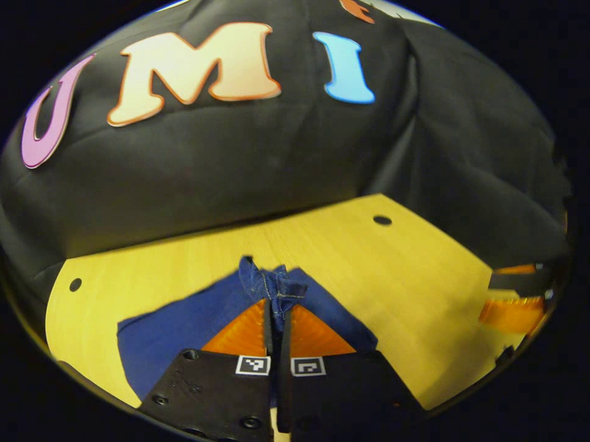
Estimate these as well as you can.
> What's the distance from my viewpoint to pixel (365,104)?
38.5 centimetres
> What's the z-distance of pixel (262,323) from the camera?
10.1 centimetres
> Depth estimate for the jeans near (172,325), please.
19.8 centimetres
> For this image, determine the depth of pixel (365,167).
51.8 centimetres
